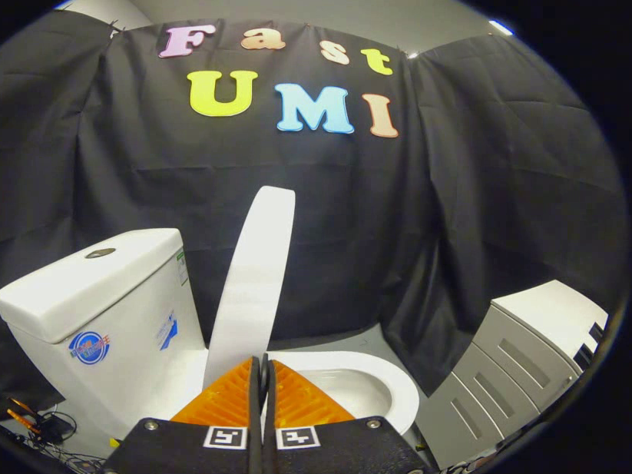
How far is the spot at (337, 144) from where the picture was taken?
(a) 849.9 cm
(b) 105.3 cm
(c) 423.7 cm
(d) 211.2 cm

(b) 105.3 cm

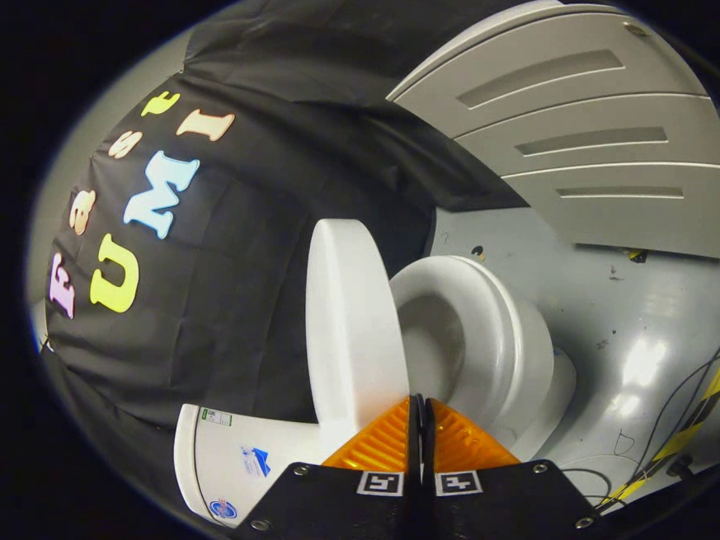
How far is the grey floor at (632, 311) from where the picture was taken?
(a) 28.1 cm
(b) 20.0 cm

(a) 28.1 cm

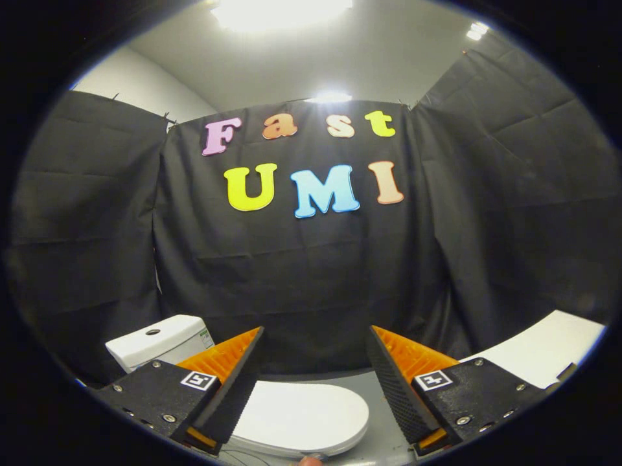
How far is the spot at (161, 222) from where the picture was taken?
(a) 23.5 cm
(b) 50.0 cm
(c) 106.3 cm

(c) 106.3 cm

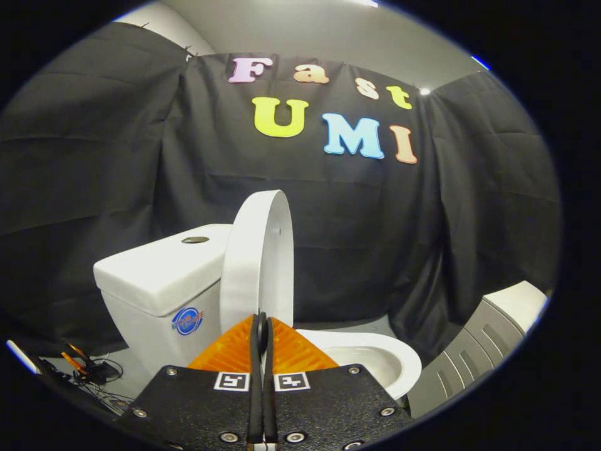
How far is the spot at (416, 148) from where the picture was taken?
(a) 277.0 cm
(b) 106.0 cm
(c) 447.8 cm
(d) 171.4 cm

(b) 106.0 cm

